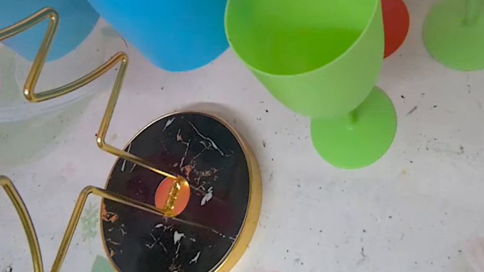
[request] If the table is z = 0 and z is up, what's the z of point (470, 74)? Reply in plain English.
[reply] Point (470, 74) is 0.0 centimetres above the table.
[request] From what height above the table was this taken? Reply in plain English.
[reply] The lens's height over the table is 33.3 centimetres.
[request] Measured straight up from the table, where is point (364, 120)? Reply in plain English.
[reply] Measured up from the table, point (364, 120) is at 0.0 centimetres.
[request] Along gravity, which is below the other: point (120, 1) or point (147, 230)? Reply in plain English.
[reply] Of point (120, 1) and point (147, 230), point (147, 230) is lower.
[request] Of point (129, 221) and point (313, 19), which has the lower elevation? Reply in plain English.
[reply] Of point (129, 221) and point (313, 19), point (129, 221) is lower.
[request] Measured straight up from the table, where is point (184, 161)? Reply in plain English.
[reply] Relative to the table, the height of point (184, 161) is 2.0 centimetres.
